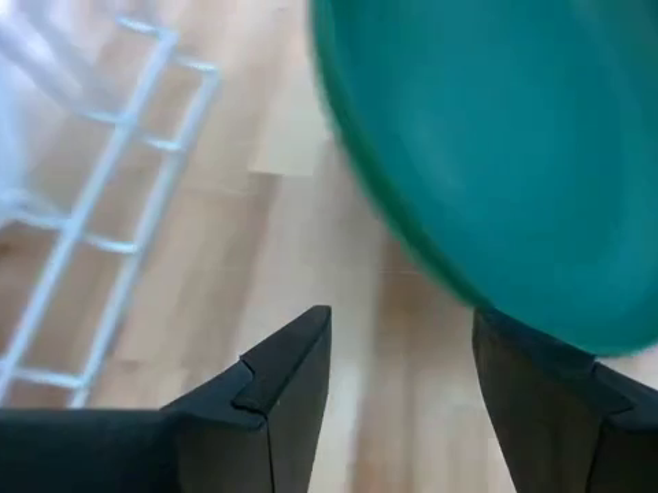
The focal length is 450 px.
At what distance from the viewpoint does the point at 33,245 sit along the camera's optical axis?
0.857 feet

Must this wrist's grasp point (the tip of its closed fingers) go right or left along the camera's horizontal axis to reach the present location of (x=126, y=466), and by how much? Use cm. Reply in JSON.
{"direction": "left", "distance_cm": 3.4}

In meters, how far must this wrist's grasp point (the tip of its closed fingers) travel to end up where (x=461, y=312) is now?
0.136

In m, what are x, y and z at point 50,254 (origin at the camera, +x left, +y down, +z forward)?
(0.155, 0.004, 0.258)

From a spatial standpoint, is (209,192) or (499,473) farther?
(209,192)

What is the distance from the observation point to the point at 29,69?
326 mm

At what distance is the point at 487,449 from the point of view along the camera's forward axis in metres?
0.202

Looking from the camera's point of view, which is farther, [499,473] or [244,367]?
[499,473]

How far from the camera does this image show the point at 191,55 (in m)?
0.326

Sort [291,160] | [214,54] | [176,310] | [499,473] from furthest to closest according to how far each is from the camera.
[214,54]
[291,160]
[176,310]
[499,473]

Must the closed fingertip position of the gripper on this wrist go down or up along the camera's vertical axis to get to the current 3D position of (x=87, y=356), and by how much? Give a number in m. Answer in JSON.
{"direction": "down", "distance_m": 0.036}

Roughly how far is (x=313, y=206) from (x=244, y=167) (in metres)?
0.052

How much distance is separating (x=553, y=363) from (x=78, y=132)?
0.317 m

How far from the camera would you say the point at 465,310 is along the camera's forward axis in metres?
0.232

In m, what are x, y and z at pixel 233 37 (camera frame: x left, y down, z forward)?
(0.069, -0.154, 0.333)

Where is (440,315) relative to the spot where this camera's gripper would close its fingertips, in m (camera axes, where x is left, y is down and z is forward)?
(-0.042, 0.017, 0.124)

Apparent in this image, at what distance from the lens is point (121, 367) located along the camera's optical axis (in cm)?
22.9

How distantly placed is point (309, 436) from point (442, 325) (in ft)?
0.525

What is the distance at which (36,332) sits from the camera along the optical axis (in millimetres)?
237

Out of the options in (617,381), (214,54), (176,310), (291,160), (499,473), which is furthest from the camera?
(214,54)

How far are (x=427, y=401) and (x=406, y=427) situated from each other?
16 mm

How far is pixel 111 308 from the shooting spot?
240mm

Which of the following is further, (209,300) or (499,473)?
(209,300)

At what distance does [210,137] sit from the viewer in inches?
11.51

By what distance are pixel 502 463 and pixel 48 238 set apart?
270 mm

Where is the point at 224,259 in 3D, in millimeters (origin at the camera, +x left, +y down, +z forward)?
(58, 7, 253)

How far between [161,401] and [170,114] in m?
0.184
